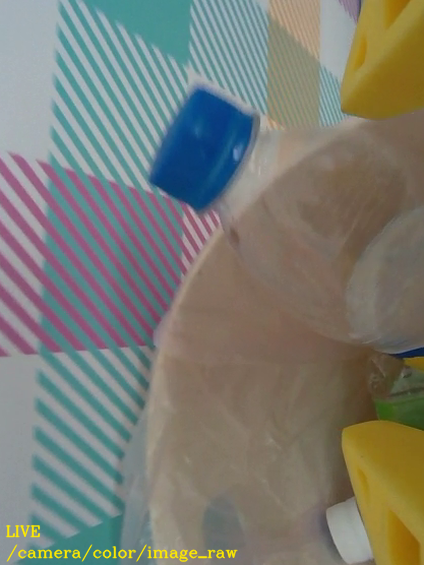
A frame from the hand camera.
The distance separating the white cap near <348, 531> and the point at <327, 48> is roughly 41.4 cm.
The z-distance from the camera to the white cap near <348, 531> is 22.5 cm.
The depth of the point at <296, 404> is 23.9 cm.
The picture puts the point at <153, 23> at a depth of 23.0 cm.
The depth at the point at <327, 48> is 39.4 cm.
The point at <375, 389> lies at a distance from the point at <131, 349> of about 17.3 cm.
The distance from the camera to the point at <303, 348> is 24.0 cm.
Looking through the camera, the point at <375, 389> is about 27.9 cm away.
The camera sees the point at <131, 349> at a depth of 21.7 cm.
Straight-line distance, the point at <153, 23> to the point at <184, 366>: 19.8 cm.
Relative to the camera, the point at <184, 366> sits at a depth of 18.8 cm.
